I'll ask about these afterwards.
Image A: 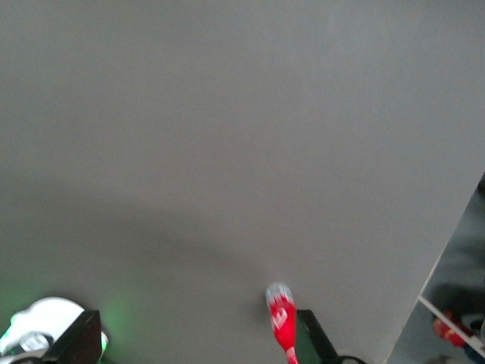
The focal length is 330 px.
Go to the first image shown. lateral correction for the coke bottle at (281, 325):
11.8 centimetres right
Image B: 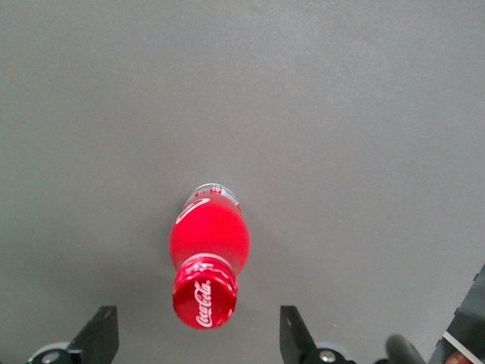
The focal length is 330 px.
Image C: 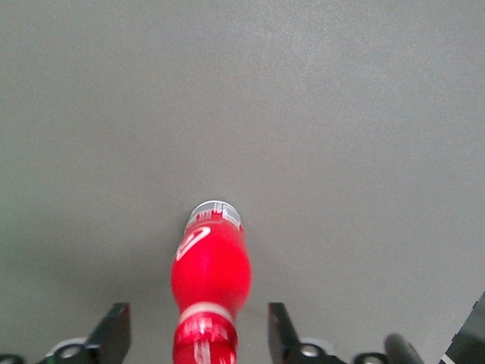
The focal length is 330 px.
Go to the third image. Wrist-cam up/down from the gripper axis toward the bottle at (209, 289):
up
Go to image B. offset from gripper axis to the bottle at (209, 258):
0.8 centimetres right, 3.0 centimetres up
